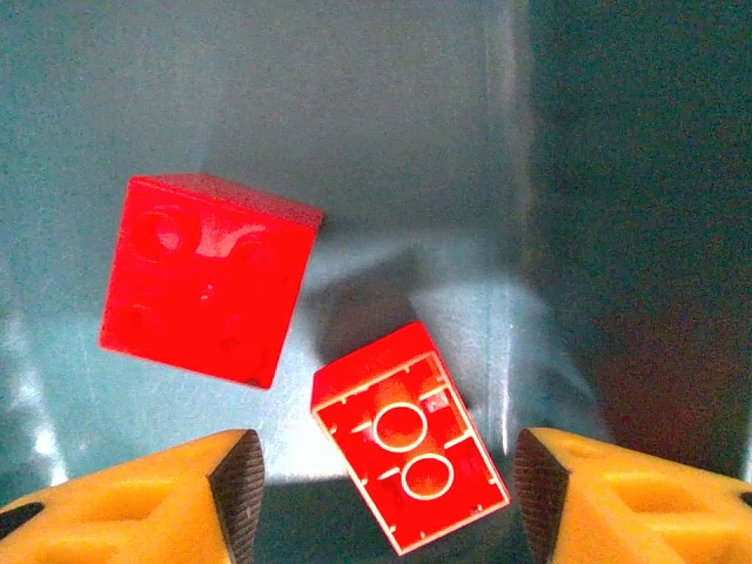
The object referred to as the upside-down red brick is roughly 5 centimetres long.
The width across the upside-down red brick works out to 3 centimetres.
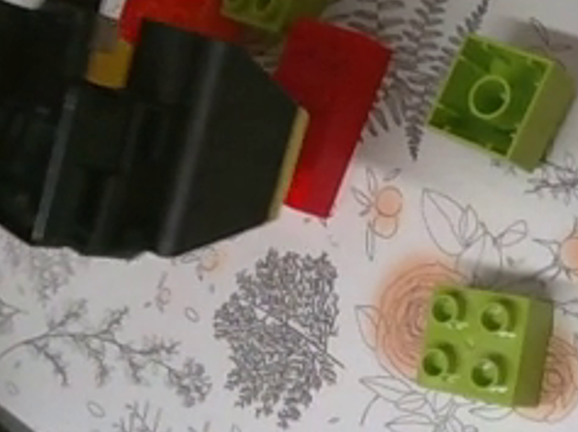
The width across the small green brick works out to 4 centimetres.
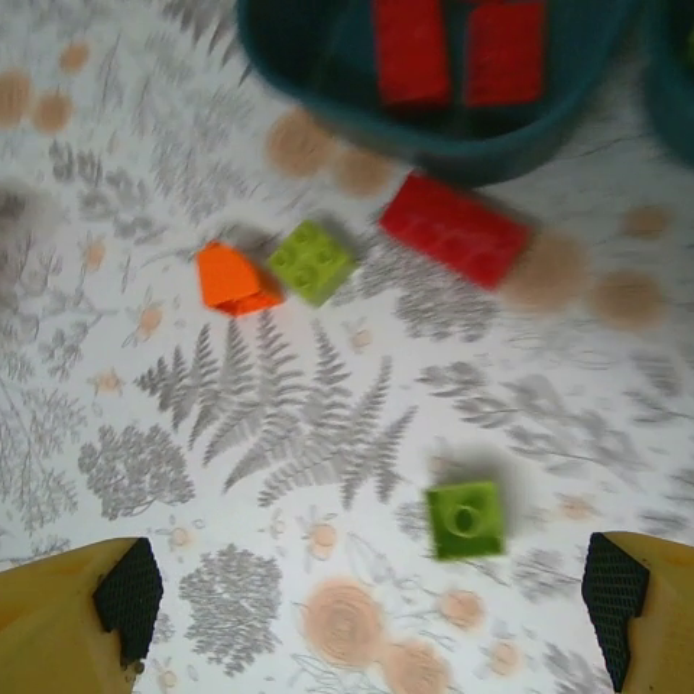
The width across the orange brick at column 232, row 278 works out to 3 centimetres.
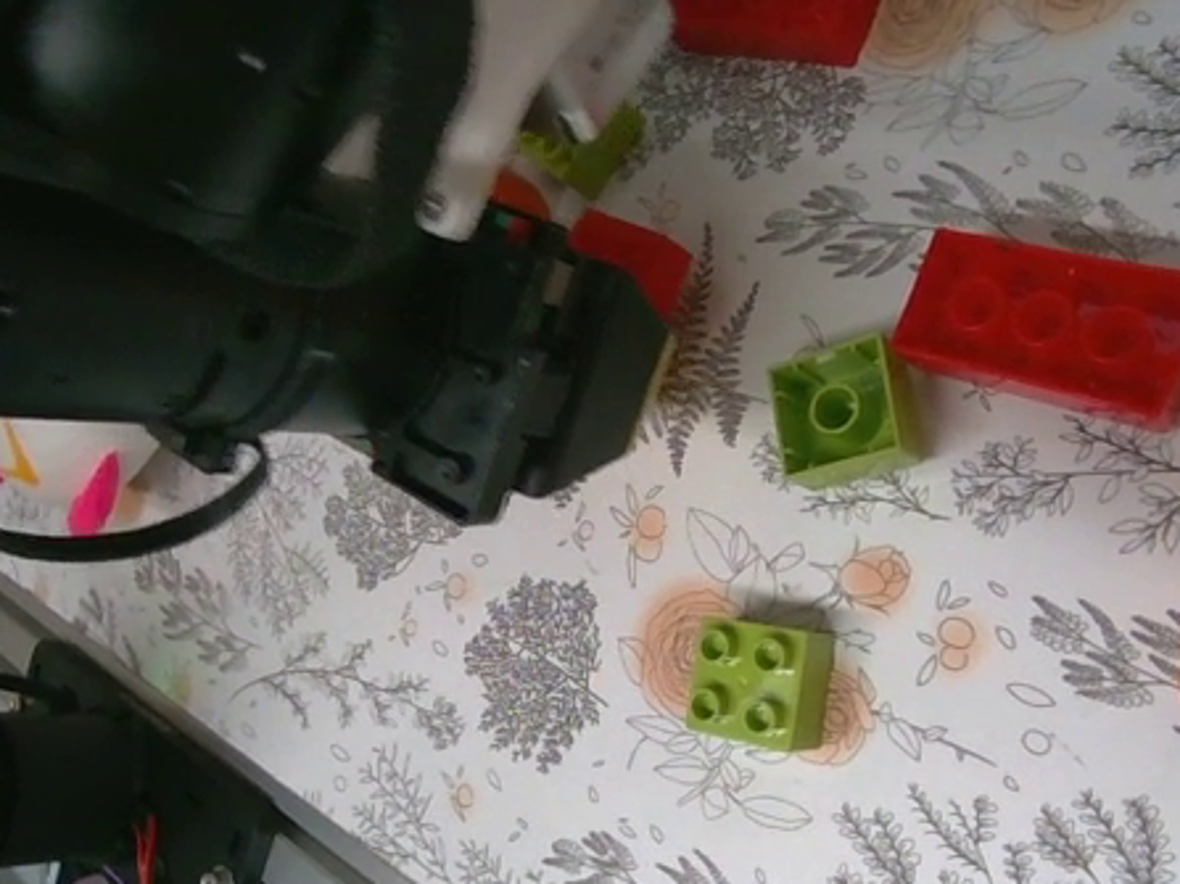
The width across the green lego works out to 4 centimetres.
